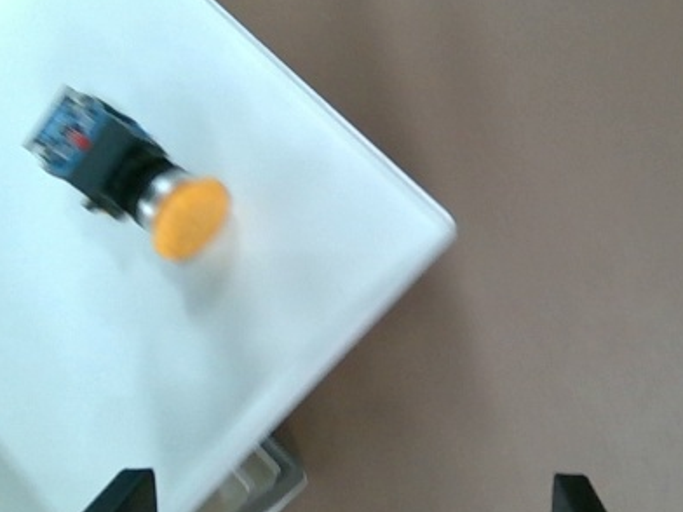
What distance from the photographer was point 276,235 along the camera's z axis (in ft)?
0.962

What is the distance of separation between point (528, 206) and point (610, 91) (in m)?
0.100

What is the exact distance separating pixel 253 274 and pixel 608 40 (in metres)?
0.327

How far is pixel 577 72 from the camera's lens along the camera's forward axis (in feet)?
1.532

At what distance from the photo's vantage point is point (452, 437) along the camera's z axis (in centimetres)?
46.9

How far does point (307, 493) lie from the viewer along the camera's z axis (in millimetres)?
493

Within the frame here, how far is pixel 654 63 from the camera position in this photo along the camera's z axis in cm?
45.3

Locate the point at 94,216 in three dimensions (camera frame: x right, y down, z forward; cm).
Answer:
(-11.1, -1.8, 31.5)

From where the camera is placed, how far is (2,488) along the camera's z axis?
0.309 meters

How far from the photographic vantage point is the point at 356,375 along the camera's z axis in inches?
19.36

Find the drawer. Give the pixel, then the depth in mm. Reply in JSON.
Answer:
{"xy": [2, 331], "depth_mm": 321}

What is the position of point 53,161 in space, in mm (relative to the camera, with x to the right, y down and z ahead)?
(-119, -40, 290)

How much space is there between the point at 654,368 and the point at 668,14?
0.249 metres

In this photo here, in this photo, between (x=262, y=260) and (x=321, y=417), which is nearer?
(x=262, y=260)

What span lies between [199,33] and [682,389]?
368mm

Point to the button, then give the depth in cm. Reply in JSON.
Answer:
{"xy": [136, 181], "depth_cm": 28.1}

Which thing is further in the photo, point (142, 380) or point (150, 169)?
point (142, 380)

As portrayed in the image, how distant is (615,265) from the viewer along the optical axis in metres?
0.449
